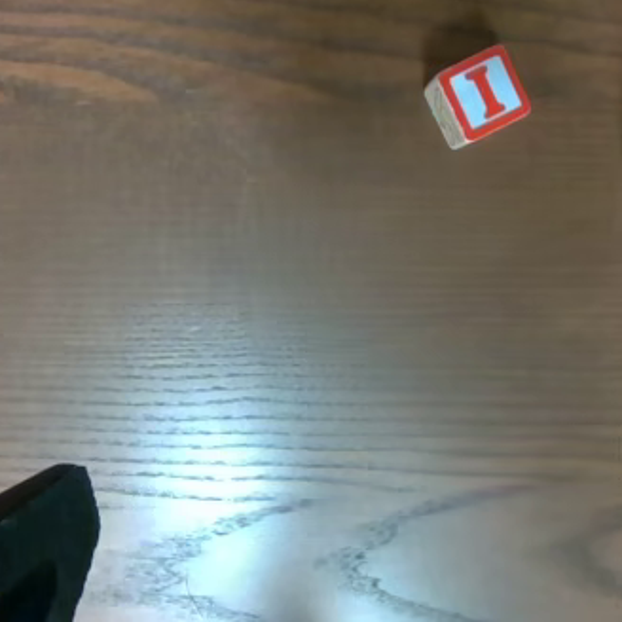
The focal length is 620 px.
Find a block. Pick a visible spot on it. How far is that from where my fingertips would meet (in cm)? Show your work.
Where the fingertips would meet: pixel (366, 499), depth ≈ 9.5 cm
Block: pixel (475, 93), depth ≈ 24.2 cm
Forward = object depth − fingertip depth = 24.2 − 9.5 = 14.7 cm
Right of the fingertips ≈ 4.1 cm
Down from the fingertips ≈ -10.8 cm
Total distance = √(forward² + right² + down²) = √(14.7² + 4.1² + (-10.8)²) = 18.7 cm
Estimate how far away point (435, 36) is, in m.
0.27
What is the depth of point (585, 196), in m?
0.28
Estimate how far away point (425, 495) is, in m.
0.29
